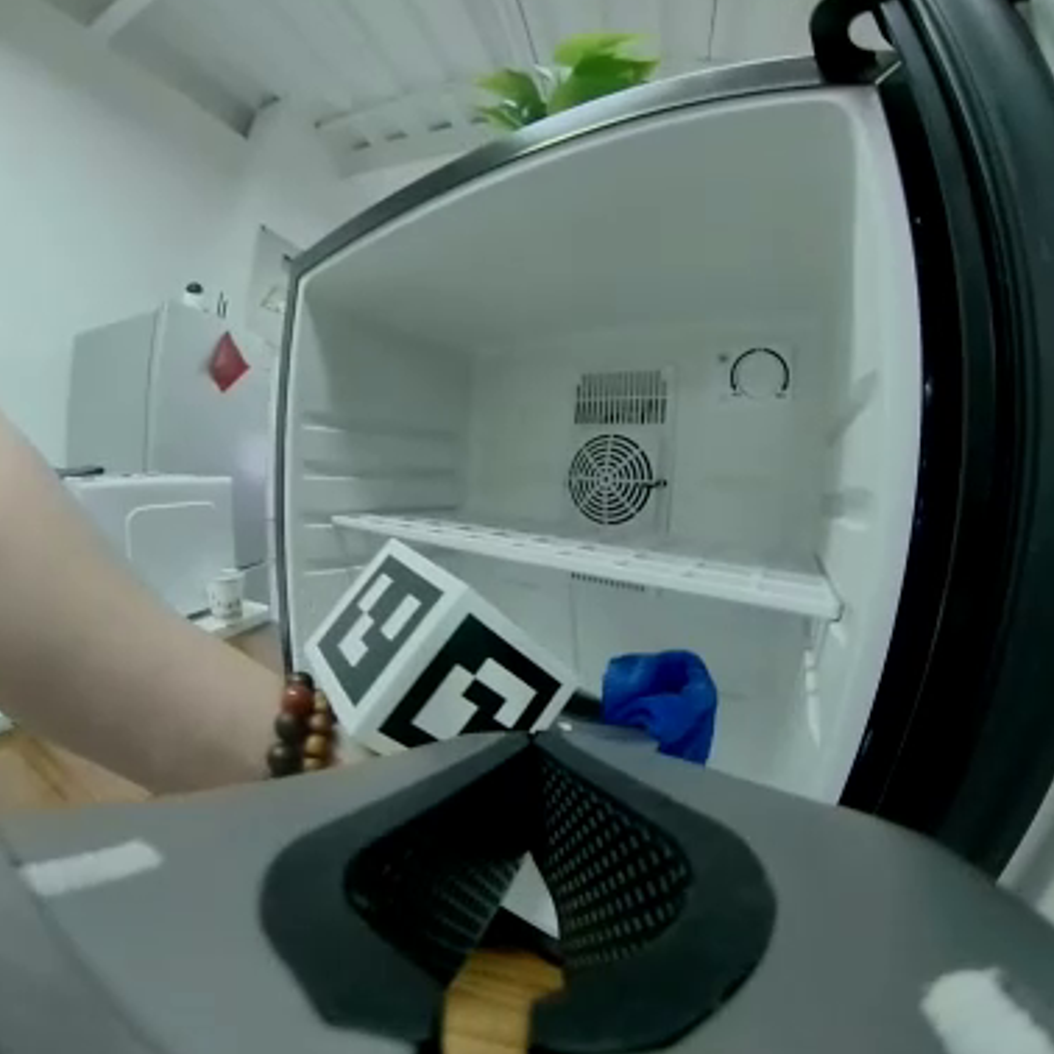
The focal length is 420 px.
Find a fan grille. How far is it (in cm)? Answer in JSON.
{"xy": [612, 478], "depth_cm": 36.7}
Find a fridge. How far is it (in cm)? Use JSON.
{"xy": [165, 400], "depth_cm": 97.0}
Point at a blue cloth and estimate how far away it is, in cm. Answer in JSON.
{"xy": [648, 687], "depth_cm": 24.2}
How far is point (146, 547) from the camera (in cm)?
54.5
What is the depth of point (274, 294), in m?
1.720
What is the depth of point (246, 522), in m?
1.365
